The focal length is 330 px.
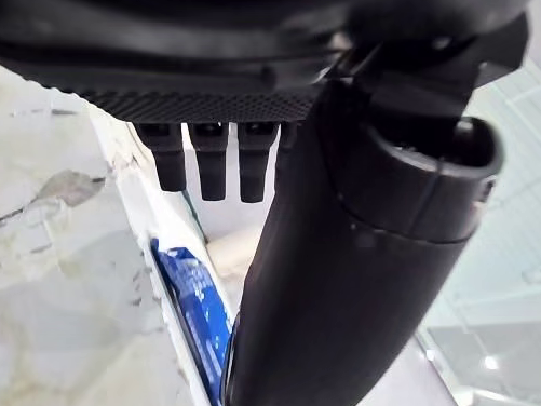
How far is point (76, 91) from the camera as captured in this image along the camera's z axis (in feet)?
0.21

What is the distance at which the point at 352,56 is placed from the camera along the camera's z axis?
0.05m

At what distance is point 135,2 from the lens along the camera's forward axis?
0.04 meters

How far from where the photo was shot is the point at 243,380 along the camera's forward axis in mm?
77

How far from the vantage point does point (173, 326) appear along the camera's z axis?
7.51 inches

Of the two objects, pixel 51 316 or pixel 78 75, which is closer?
pixel 78 75

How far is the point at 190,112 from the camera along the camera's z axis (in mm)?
79

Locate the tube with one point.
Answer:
[207, 332]

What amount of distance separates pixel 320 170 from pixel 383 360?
0.04 metres

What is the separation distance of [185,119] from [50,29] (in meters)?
0.04

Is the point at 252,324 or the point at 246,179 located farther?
the point at 246,179

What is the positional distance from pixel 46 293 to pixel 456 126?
228 mm

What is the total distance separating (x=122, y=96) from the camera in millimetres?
67

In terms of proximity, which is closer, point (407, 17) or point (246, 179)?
point (407, 17)

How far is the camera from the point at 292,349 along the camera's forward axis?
6.5cm

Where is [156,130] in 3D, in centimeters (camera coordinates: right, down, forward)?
(-4.3, -2.7, 12.4)

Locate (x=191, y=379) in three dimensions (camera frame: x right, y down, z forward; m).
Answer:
(-0.044, 0.098, 0.177)

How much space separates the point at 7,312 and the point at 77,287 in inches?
1.76
